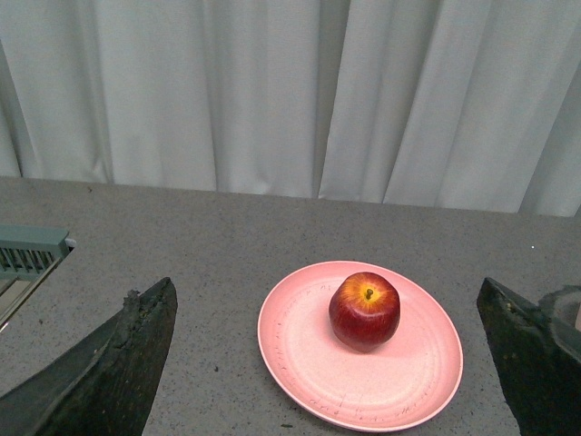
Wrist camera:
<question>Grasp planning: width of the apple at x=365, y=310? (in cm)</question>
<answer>7.3</answer>
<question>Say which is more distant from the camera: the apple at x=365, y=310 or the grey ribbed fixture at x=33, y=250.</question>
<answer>grey ribbed fixture</answer>
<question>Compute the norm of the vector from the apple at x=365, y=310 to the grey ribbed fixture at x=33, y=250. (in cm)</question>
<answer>52.7</answer>
